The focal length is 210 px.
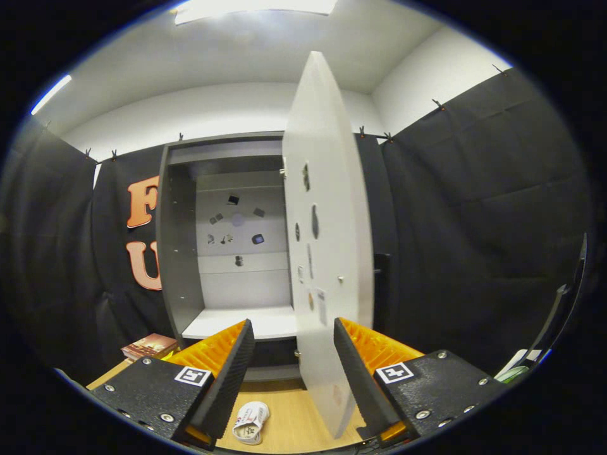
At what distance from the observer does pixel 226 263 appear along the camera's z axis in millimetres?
735

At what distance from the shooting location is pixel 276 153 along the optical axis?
566mm

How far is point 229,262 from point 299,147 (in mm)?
569

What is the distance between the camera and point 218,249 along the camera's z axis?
73.8cm

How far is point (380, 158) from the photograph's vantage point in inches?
44.79

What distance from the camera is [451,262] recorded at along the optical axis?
31.34 inches

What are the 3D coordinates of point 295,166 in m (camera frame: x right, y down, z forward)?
(-0.015, -0.139, 0.396)

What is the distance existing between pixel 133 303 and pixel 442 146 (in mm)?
1811

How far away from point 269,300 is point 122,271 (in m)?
0.781

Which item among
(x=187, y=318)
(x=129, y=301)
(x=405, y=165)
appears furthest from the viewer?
(x=405, y=165)

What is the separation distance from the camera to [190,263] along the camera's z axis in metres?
0.634

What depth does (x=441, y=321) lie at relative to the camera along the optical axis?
776 millimetres

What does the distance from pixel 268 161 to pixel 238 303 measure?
60.5cm

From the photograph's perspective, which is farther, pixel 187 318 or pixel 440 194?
pixel 440 194

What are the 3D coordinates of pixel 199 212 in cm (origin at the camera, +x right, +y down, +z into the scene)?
(-40.9, -7.4, 74.6)

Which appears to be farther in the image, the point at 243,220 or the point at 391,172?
the point at 391,172

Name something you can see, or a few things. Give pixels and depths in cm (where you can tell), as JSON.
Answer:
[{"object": "book", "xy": [150, 346], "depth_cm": 54.5}, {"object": "wooden floor", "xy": [295, 417]}, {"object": "open shoe cabinet door", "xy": [327, 253]}]

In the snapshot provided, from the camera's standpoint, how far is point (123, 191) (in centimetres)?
76.6
